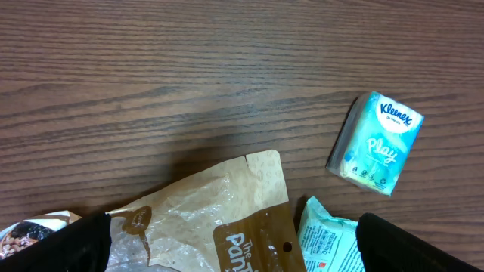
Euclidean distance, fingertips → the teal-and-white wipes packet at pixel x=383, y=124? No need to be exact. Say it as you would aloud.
six inches
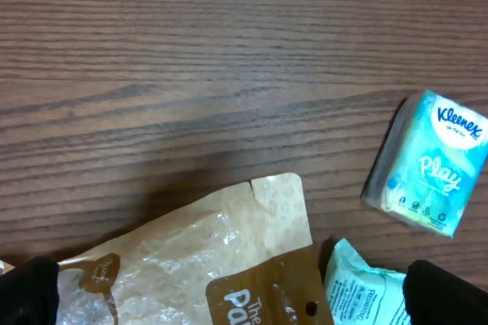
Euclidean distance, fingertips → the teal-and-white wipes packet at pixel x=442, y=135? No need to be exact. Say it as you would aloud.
six inches
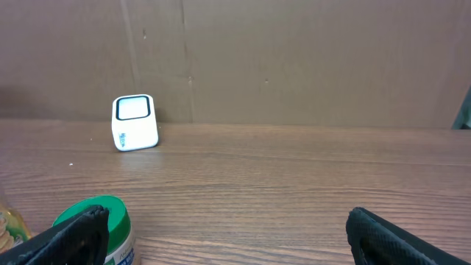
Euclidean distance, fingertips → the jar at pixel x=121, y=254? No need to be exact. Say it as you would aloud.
eight inches
